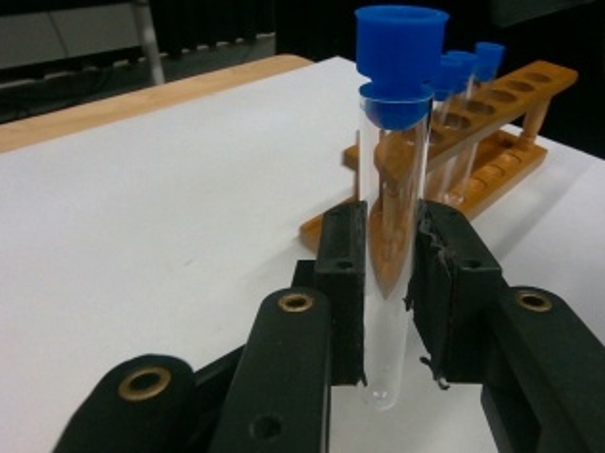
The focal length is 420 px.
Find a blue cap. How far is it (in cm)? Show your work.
Position in the image: (401, 46)
Edges: (357, 67), (437, 67)
Size in pixels = 437 - 357 = 80 px
Actual size ~ 1.3 cm
Distance = focal length * actual size / size in pixels = 420 * 1.3 / 80 = 6.8 cm
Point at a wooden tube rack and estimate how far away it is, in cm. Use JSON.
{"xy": [479, 138], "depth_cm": 24.8}
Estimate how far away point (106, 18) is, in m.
1.492
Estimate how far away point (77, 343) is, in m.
0.211
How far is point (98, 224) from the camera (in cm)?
27.8
